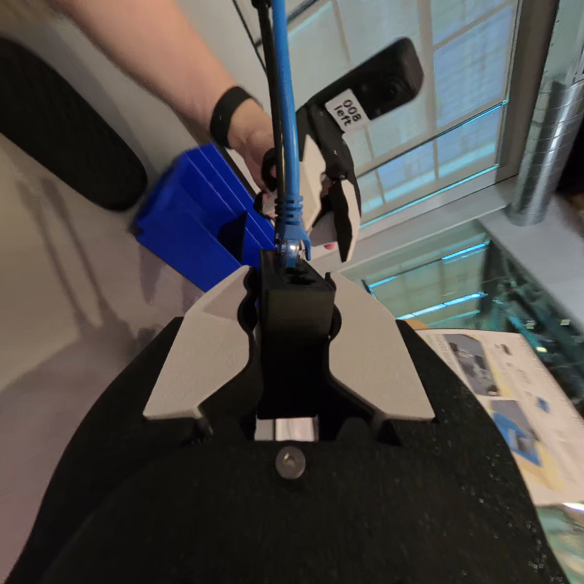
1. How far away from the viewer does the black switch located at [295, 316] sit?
approx. 0.08 m
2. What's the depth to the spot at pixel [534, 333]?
approx. 3.51 m
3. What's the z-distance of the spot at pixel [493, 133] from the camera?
approx. 2.76 m
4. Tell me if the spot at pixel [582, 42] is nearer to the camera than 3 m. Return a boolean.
true
